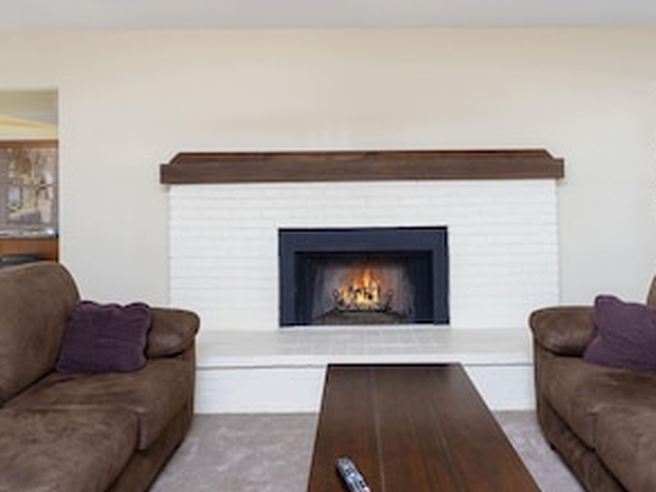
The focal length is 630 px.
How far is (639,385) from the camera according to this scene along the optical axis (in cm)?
248

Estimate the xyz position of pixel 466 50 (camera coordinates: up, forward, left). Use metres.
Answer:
(1.39, 4.37, -0.99)

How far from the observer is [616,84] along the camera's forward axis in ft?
14.3

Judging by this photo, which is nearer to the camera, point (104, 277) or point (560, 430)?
point (560, 430)

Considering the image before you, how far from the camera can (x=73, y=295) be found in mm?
3278

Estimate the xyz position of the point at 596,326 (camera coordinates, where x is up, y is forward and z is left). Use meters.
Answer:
(-0.38, 2.94, -1.28)

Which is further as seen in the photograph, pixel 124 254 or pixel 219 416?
pixel 124 254

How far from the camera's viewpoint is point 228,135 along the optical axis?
14.7 ft

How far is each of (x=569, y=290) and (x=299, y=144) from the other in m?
2.19

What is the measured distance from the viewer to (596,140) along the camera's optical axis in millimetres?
4373

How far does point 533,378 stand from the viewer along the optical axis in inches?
139

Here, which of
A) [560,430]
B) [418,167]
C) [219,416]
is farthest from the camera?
[418,167]

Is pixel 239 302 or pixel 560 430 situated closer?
pixel 560 430

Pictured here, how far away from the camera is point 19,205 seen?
30.3 feet

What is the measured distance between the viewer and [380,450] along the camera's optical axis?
6.30 feet

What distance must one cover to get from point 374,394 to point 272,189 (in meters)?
2.24

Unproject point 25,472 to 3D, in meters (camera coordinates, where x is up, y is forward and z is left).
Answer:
(-0.64, 1.86, 0.85)

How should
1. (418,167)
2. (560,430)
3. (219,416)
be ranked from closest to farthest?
(560,430)
(219,416)
(418,167)

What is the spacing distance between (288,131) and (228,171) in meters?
0.53

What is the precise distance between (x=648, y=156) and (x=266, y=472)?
3.39 meters

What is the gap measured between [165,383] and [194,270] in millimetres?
1770

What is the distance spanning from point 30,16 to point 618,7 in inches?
146

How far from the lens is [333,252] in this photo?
14.8 ft
